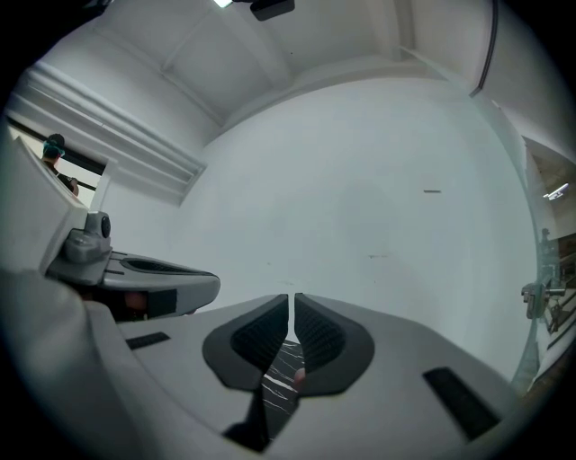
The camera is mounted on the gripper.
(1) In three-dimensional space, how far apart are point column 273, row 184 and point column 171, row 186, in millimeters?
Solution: Around 1406 mm, point to point.
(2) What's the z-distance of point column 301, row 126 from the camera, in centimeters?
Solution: 81.1 cm, roughly.
